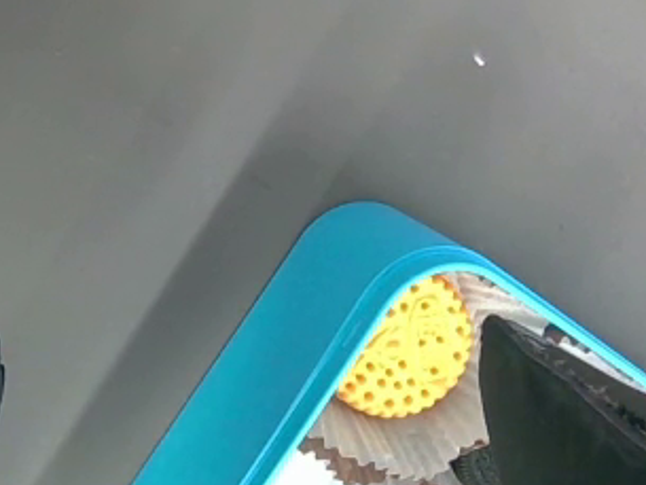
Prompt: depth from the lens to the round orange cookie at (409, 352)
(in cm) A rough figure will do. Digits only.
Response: 25

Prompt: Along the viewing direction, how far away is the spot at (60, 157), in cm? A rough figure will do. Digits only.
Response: 22

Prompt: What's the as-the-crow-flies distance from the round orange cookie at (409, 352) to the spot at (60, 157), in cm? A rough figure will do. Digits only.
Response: 11

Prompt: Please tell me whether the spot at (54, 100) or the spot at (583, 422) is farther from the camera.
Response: spot at (54, 100)

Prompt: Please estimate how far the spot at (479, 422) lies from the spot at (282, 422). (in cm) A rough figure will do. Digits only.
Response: 8

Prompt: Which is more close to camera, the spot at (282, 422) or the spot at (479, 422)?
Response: spot at (282, 422)

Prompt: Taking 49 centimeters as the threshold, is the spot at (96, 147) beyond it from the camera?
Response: No

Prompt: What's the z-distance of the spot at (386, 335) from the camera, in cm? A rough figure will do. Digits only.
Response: 24

